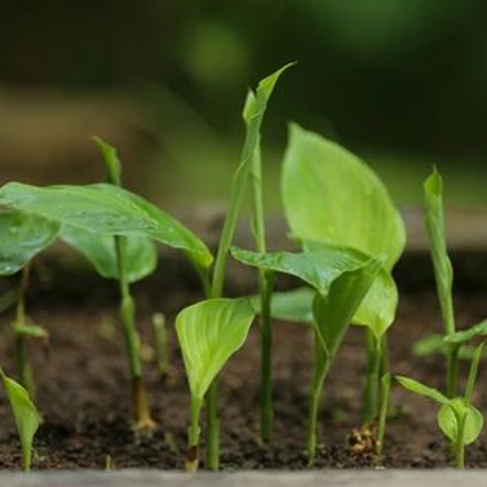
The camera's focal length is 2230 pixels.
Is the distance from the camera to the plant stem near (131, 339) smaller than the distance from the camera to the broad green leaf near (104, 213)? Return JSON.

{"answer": false}

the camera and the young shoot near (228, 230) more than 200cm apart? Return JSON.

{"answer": false}

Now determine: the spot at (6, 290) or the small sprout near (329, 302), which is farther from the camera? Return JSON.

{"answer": "spot at (6, 290)"}

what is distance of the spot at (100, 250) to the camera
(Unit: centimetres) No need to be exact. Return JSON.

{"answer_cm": 125}

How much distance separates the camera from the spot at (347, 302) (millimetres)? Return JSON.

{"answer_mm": 1076}

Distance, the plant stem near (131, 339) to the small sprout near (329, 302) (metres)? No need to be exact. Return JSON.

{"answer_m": 0.18}

